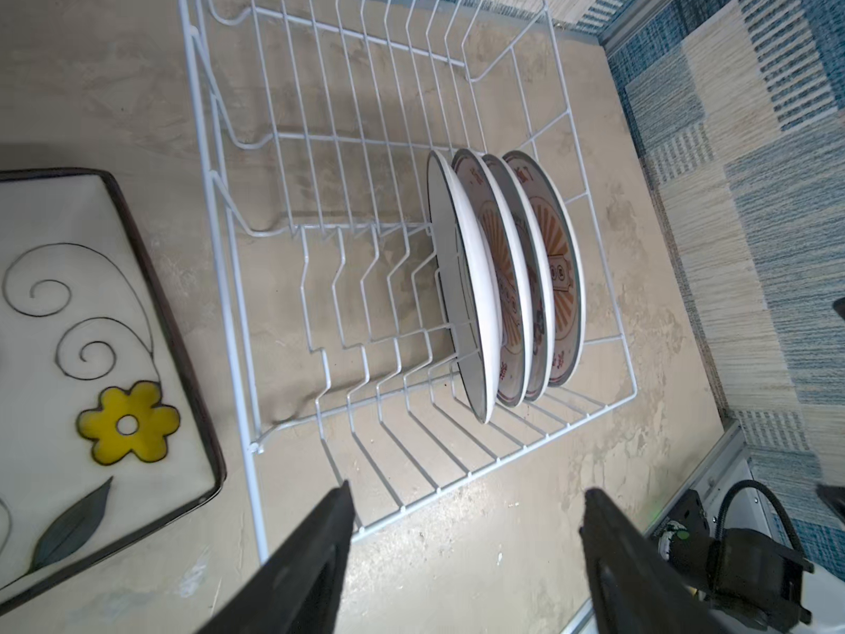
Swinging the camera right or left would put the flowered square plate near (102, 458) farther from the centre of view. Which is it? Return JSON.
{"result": "right"}
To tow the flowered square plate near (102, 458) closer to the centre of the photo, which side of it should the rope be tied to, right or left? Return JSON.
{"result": "right"}
